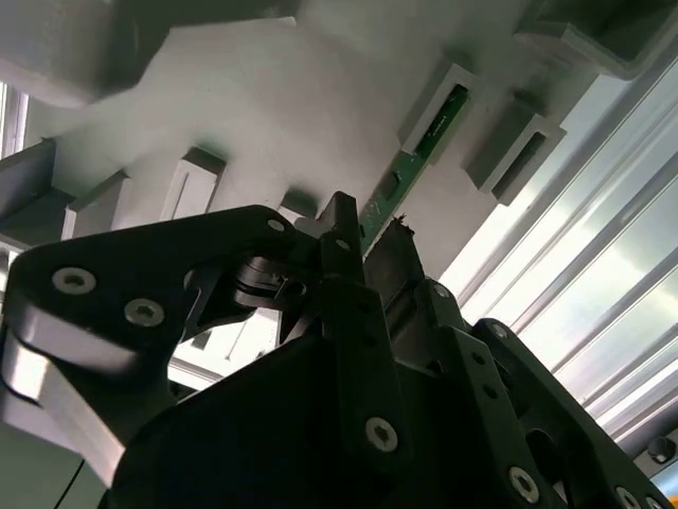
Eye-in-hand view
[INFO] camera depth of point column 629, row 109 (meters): 0.18
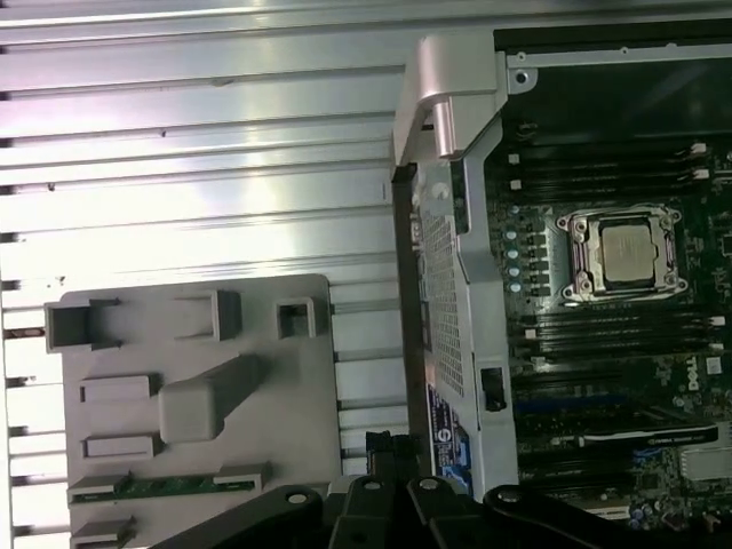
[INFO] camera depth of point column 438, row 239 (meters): 0.27
